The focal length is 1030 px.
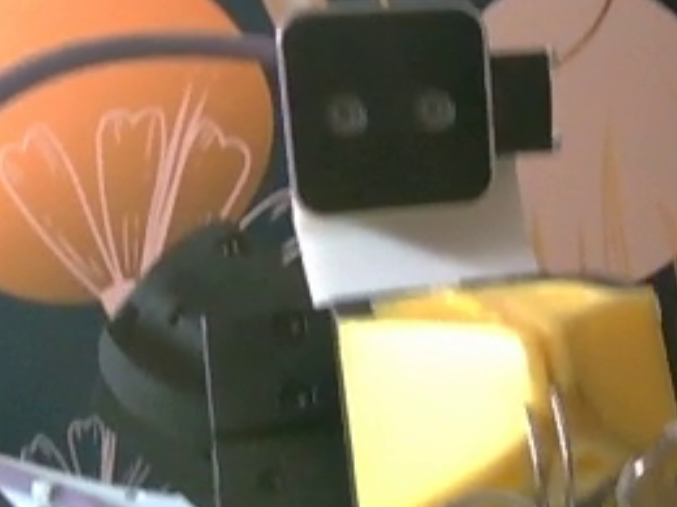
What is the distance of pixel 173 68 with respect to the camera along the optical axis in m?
0.780

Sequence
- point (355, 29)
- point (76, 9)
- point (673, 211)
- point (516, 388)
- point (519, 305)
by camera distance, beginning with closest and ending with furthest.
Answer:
point (516, 388) < point (519, 305) < point (355, 29) < point (76, 9) < point (673, 211)

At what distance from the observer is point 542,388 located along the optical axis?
0.129m

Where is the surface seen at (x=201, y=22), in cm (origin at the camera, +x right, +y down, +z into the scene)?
(-9.4, -16.4, 78.0)

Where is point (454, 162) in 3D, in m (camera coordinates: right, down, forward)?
(0.024, -0.019, 0.215)

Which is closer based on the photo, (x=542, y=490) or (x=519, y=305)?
(x=542, y=490)

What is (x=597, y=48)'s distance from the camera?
0.810 meters

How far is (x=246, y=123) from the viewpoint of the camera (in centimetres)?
78.8

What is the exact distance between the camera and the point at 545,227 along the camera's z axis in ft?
2.673

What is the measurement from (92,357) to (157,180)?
137mm

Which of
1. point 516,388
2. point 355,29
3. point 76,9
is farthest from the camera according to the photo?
point 76,9

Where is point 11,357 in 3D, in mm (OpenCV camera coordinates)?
(-230, 76, 780)

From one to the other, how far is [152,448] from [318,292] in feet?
0.348

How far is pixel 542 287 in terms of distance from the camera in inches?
7.48

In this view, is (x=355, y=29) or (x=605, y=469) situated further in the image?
(x=355, y=29)

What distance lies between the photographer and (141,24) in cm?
77.6

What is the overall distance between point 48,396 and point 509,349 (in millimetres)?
697

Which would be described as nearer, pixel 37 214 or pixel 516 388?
pixel 516 388

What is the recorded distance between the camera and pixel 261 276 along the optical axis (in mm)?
291

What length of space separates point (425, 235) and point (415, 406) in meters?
0.081

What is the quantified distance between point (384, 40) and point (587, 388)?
4.06 inches

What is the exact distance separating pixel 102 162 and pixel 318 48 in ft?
1.933

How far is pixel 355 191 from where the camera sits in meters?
0.213
